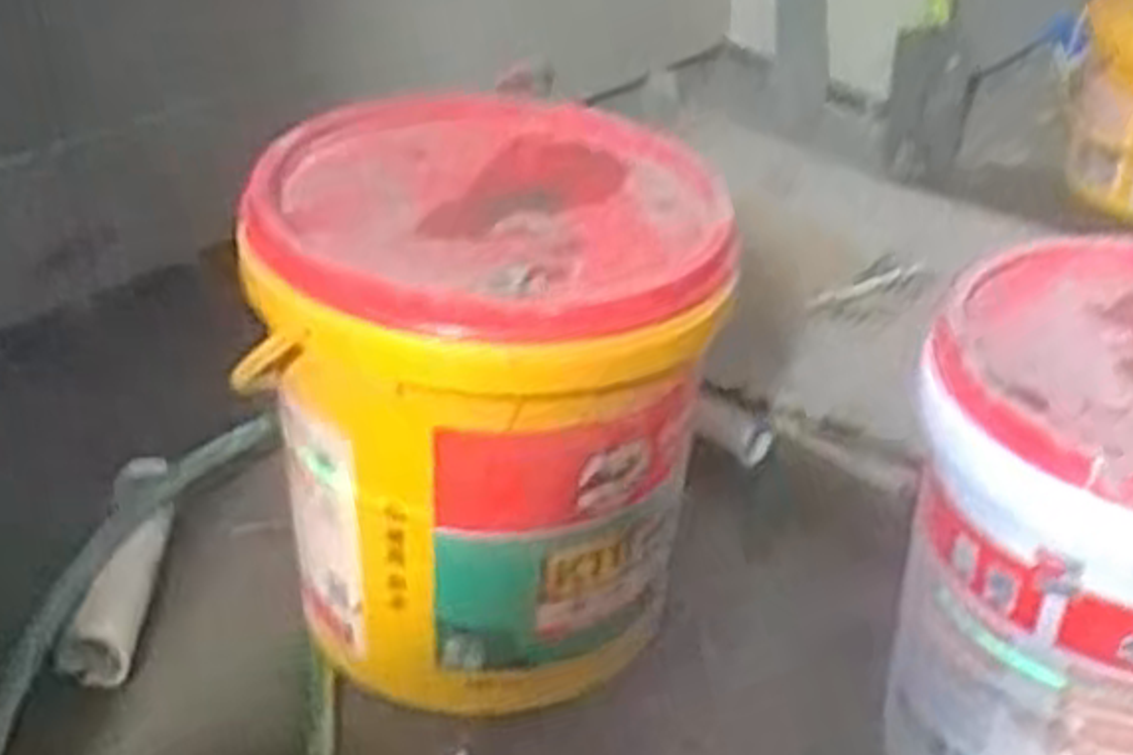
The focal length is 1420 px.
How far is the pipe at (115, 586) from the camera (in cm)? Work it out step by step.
Edge pixels: (154, 457), (86, 686)
Physical span ≈ 17.6 cm
Span in pixels = sqrt((154 - 86)^2 + (686 - 457)^2) = 239 px
Distance = focal length * physical span / span in pixels = 1420 * 17.6 / 239 = 104.6 cm
